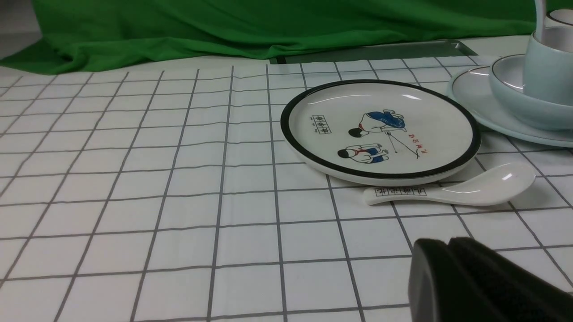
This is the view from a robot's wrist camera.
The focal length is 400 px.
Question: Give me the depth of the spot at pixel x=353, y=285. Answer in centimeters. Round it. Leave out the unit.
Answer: 27

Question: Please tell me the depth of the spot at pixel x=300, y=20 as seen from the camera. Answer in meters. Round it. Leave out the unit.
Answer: 0.60

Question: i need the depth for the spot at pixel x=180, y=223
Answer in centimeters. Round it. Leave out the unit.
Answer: 32

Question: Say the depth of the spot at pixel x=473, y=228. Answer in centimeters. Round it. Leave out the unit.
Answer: 31

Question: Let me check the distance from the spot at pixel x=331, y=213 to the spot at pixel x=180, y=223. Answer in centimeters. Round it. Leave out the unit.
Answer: 12

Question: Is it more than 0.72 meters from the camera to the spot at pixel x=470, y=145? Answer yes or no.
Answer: no

